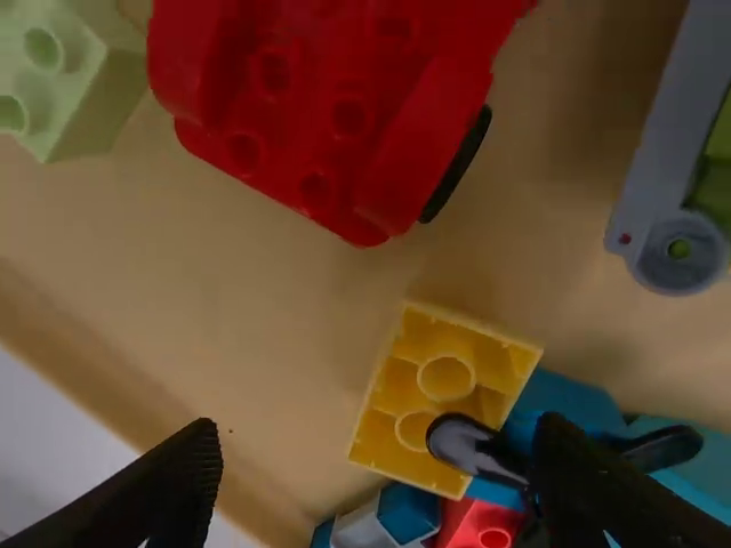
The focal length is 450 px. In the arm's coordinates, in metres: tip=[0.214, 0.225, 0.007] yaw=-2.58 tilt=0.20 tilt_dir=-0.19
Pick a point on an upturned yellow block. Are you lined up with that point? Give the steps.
Upturned yellow block: at (388, 417)
Going straight down, the gripper lands at: (385, 402)
Offset right in the picture ≈ 0.000 m
Offset up in the picture ≈ -0.007 m
Picture right, in the arm's axes = (cos(yaw), sin(yaw)) = (cos(-2.58), sin(-2.58)) = (-0.846, -0.533)
Picture up, in the arm's axes = (-sin(yaw), cos(yaw)) = (0.533, -0.846)
Move = offset right × picture right + offset up × picture up = 0.000 × (-0.846, -0.533) + (-0.007) × (0.533, -0.846) = (-0.004, 0.006) m
Goal = tip + move = (0.214, 0.225) + (-0.004, 0.006) = (0.210, 0.231) m
Length of the move = √((-0.004)² + 0.006²) = 0.007 m
Lined up (within 0.02 m)? 0.007 < 0.02, so yes
